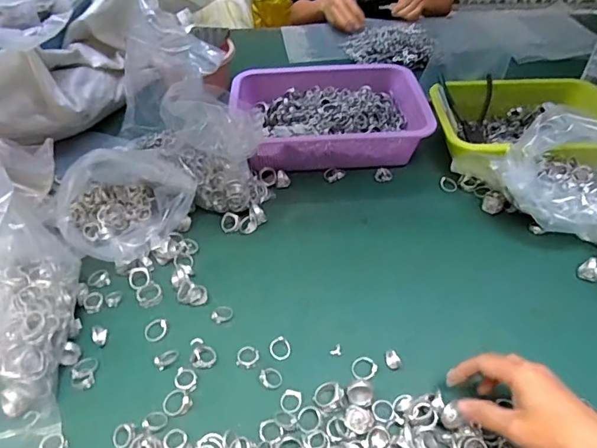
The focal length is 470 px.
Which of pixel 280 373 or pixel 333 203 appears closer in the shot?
pixel 280 373

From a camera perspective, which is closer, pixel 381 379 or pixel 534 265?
pixel 381 379

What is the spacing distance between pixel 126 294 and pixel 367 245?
30.4 centimetres

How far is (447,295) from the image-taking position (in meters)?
0.567

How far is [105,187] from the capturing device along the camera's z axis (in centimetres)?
63.1

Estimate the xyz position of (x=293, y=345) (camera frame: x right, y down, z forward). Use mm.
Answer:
(-5, 130, 499)

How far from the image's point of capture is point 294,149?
0.684m

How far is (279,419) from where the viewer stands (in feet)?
1.431

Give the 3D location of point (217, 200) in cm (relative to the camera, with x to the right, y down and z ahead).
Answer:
(-11.2, -3.2, 64.1)

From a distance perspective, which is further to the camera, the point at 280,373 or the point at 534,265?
the point at 534,265

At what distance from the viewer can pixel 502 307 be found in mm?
558

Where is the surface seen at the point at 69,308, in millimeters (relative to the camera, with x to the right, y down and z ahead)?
(-244, 90, 498)

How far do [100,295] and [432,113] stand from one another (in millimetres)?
524

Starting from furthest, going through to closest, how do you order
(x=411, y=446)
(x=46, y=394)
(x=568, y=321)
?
(x=568, y=321)
(x=46, y=394)
(x=411, y=446)

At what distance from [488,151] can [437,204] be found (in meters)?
0.098

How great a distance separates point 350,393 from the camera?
17.74 inches

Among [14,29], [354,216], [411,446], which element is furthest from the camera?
[14,29]

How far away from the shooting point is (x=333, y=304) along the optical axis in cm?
54.0

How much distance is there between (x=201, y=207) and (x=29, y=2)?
0.472m

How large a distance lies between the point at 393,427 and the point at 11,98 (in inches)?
27.78

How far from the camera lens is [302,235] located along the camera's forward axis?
620 millimetres

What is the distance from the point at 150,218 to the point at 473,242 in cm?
42.6

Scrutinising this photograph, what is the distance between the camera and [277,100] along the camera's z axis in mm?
803
